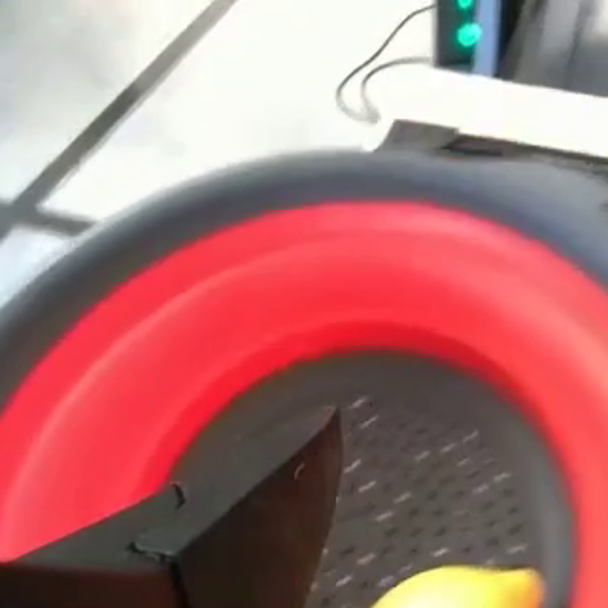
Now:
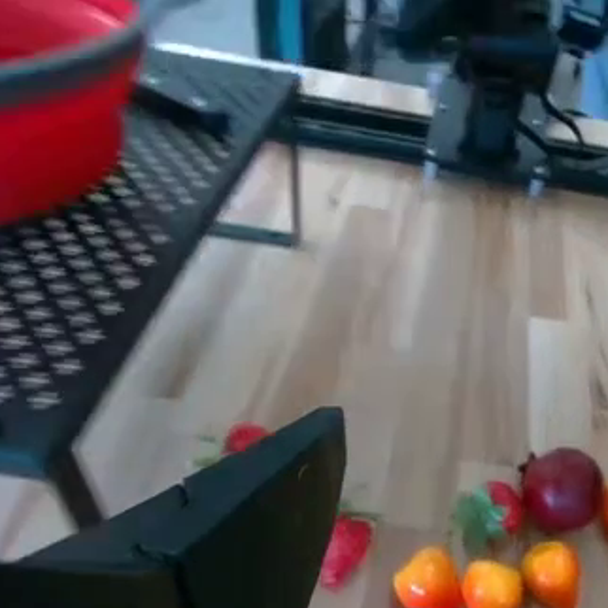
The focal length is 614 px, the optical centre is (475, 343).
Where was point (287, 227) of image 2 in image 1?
out of view
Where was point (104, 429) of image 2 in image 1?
out of view
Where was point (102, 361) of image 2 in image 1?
out of view
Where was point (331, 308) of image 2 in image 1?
out of view
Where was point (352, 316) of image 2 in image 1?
out of view
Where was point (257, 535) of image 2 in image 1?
on the gripper
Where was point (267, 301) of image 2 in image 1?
out of view
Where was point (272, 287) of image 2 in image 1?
out of view
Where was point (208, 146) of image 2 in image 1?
out of view
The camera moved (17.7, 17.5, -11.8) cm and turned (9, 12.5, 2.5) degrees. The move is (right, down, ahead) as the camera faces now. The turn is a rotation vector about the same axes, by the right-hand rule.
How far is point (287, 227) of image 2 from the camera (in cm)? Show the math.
Same point in image 1: out of view, so can't triangulate
Depth by eye ≈ 54.7 cm
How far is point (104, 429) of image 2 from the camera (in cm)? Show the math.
Same point in image 1: out of view, so can't triangulate
Depth by eye ≈ 36.8 cm
